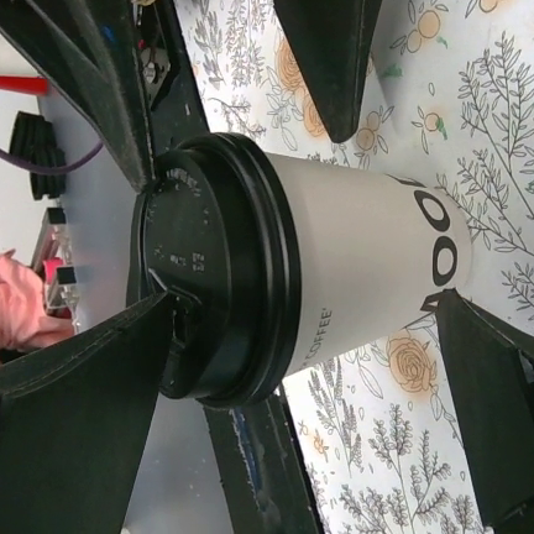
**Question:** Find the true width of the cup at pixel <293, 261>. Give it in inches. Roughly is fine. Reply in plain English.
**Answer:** Looks like 3 inches.

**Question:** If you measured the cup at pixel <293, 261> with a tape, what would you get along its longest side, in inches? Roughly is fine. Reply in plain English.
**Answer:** It's about 4 inches long.

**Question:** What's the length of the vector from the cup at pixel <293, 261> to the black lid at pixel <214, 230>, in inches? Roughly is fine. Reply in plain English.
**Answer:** 1 inch or so.

